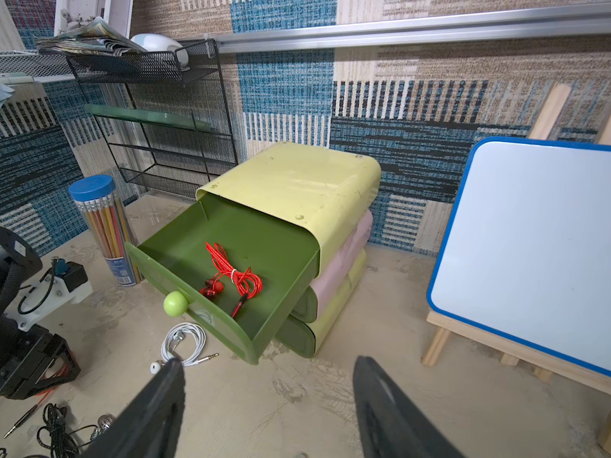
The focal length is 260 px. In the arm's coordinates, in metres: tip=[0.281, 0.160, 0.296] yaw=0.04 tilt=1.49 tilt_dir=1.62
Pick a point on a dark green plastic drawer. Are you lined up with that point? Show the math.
Dark green plastic drawer: pixel (225, 331)
Where the gripper would land if lowered straight down: below the image
Error right in the image: about -0.048 m
Error up in the image: about 0.098 m
Image right, in the arm's axes = (cos(yaw), sin(yaw)) = (cos(0.04), sin(0.04)) = (0.999, 0.040)
Image up, in the arm's axes = (-sin(yaw), cos(yaw)) = (-0.040, 0.999)
Move = error right * image right + error up * image up = -0.048 * (0.999, 0.040) + 0.098 * (-0.040, 0.999) = (-0.052, 0.096) m
Target = tip + move = (0.281, 0.160) + (-0.052, 0.096) = (0.229, 0.256) m
Distance to move = sqrt((-0.052)^2 + 0.096^2) = 0.109 m
Lined up (within 0.02 m)? 0.109 >= 0.02, so no
